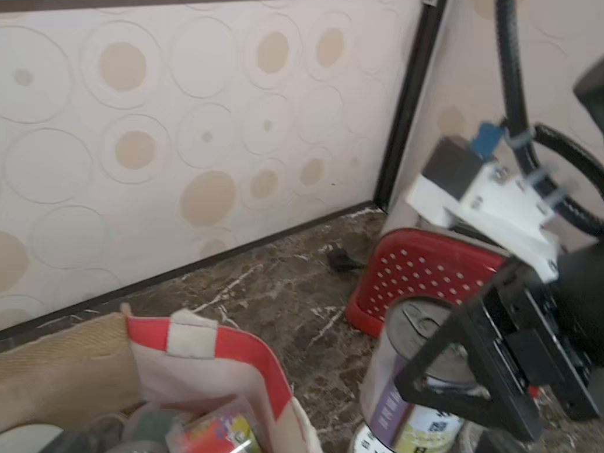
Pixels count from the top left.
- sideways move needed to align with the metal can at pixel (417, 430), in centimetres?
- Right: 9.3 cm.
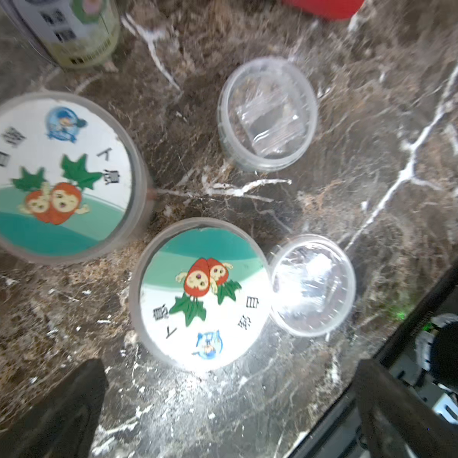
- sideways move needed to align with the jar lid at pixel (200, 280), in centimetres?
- Left: 1.7 cm.
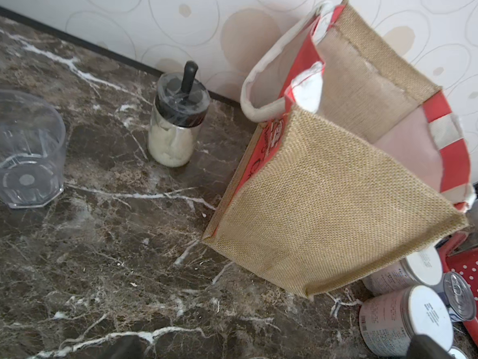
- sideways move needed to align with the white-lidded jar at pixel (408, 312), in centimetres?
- Right: 18.0 cm.
